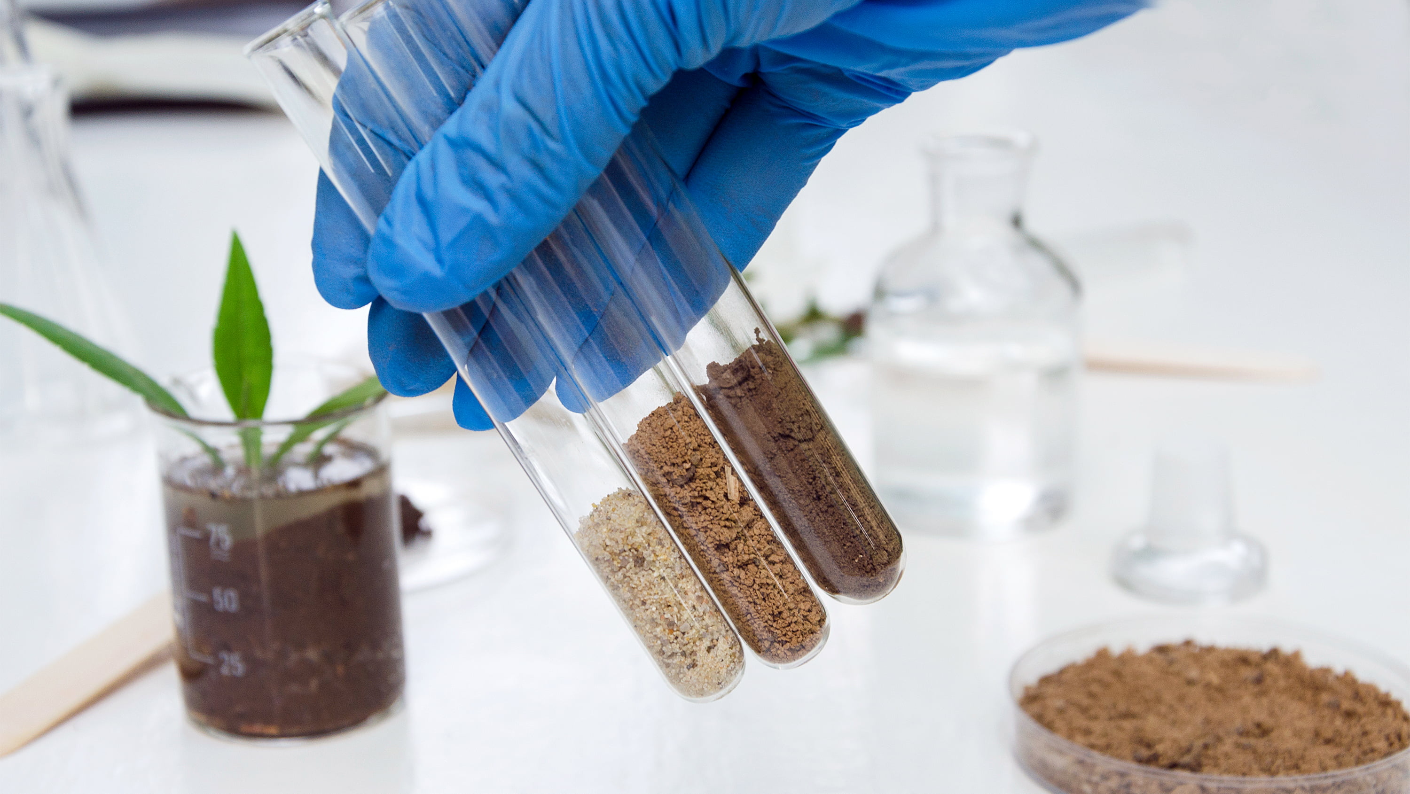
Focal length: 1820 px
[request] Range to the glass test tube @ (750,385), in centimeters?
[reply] 34.0cm
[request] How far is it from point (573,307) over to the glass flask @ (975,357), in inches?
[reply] 8.0in
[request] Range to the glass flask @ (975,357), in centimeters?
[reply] 51.5cm
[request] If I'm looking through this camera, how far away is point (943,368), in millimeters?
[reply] 514mm
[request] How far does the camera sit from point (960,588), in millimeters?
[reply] 477mm
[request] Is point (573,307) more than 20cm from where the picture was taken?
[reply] yes
